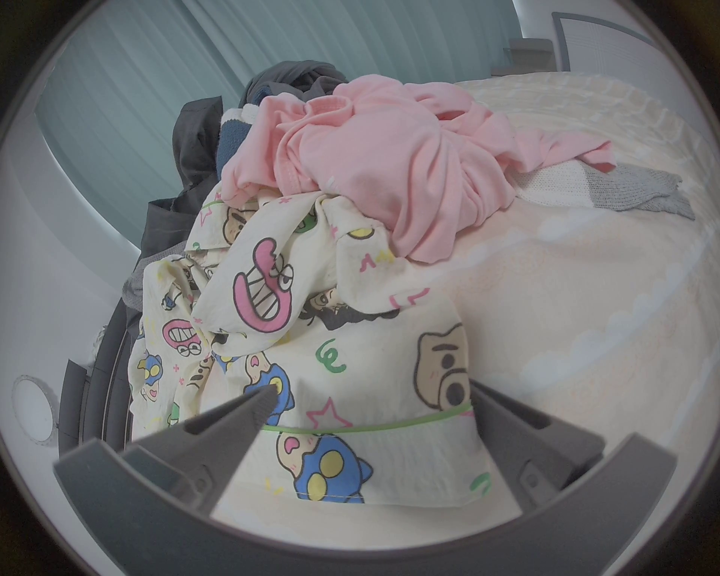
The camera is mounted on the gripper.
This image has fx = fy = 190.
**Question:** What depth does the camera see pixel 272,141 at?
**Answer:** 106 mm

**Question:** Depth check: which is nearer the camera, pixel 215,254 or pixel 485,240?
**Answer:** Pixel 485,240

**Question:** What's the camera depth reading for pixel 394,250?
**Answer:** 103 mm

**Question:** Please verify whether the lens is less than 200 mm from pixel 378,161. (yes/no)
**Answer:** Yes

